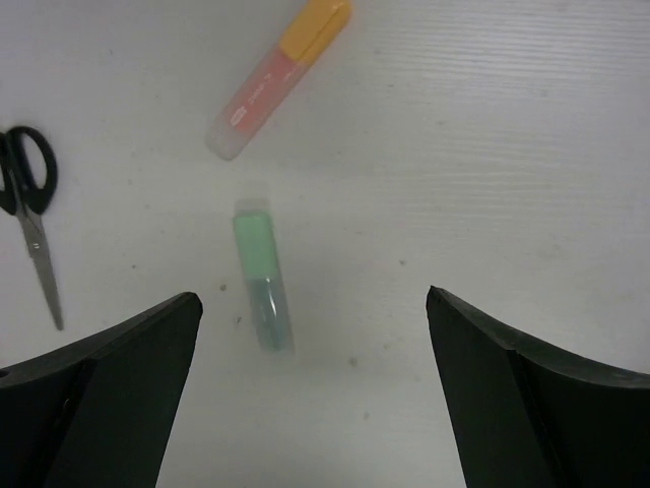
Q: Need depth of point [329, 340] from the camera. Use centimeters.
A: I'd estimate 29.6 centimeters.
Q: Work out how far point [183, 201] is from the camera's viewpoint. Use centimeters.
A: 28.7 centimeters, roughly.
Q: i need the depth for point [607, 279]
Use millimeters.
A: Maybe 258 millimeters.
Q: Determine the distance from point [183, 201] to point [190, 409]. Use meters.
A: Looks like 0.172 meters.
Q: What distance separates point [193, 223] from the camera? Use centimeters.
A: About 29.0 centimeters.
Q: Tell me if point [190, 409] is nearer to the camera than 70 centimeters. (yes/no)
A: Yes.
